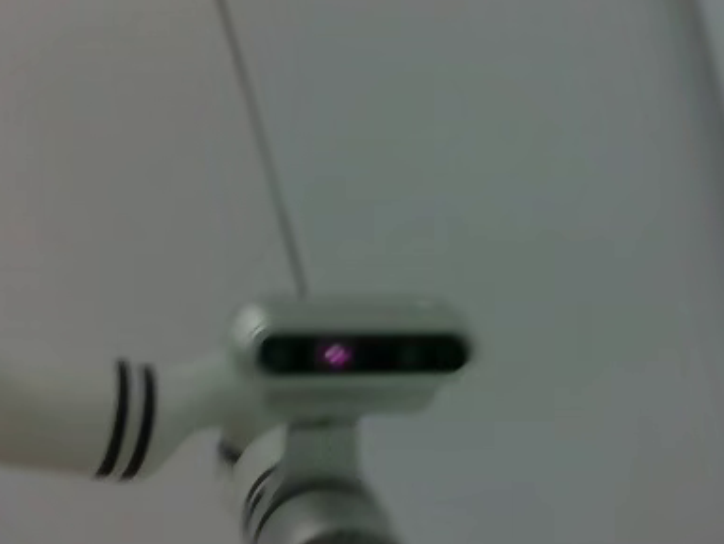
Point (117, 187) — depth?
822 mm
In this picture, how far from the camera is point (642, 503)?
870 mm
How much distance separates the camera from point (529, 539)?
858 mm
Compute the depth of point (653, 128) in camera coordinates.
879 mm
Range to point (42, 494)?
810 mm
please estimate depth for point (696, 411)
880 mm
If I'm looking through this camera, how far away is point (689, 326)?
883 mm
